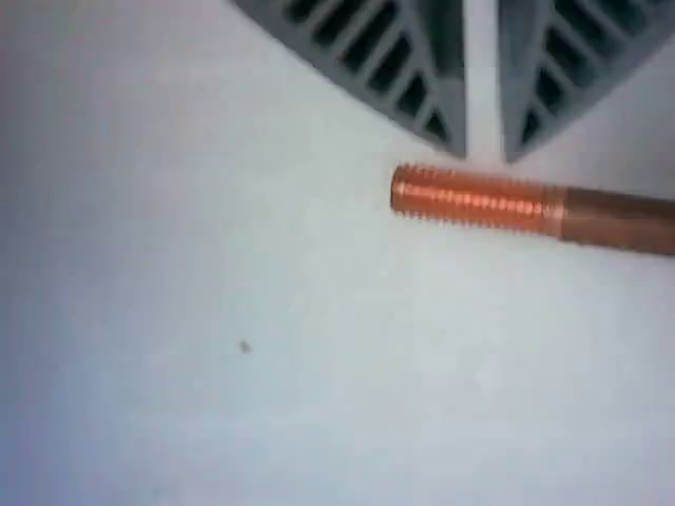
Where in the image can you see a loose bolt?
(476, 198)

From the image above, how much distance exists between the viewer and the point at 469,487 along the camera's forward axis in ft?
0.51

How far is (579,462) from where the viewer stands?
15.7 centimetres

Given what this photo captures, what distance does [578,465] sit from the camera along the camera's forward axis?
15.7cm
